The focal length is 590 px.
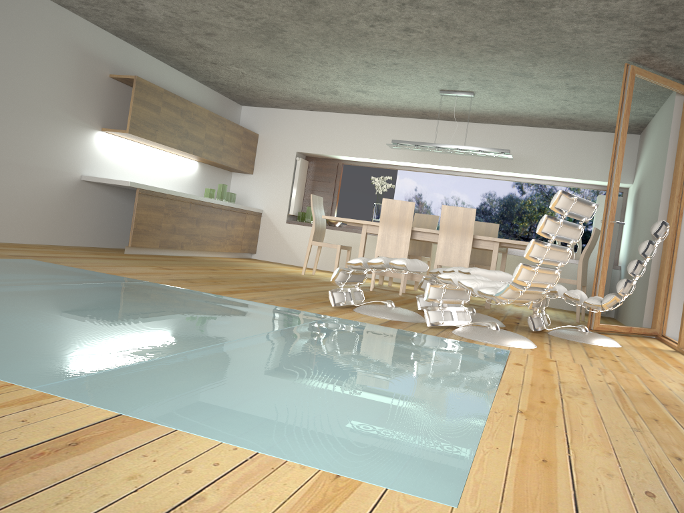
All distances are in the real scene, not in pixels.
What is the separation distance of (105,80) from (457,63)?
12.9 feet

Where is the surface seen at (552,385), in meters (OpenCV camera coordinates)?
(0.92, 0.64, 2.60)

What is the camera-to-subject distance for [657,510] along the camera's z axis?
1327mm

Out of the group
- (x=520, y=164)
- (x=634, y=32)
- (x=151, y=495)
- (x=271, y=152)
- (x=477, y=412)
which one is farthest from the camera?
(x=271, y=152)

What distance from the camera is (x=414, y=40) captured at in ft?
18.2

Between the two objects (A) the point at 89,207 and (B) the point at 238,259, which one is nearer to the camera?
(A) the point at 89,207

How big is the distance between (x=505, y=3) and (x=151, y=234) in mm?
4576

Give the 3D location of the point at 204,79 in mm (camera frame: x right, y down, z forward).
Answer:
(-1925, -2227, 8264)

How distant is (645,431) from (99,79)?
6.47m

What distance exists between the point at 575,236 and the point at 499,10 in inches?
77.8

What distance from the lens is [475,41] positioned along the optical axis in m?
5.34

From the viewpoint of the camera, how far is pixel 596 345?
439cm

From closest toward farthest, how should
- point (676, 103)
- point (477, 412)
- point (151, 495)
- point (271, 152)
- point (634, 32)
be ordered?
point (151, 495) → point (477, 412) → point (634, 32) → point (676, 103) → point (271, 152)

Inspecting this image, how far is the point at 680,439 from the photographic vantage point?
1983mm

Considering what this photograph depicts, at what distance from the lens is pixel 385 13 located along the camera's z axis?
501cm

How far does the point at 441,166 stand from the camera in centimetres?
873

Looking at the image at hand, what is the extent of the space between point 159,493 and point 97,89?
21.2 feet

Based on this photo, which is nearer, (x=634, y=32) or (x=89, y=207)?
(x=634, y=32)

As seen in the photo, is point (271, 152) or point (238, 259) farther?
point (271, 152)

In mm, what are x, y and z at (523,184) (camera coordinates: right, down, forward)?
(2662, -793, 8692)

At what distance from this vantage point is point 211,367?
203 cm

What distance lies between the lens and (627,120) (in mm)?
5274

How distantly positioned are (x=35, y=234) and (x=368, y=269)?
151 inches
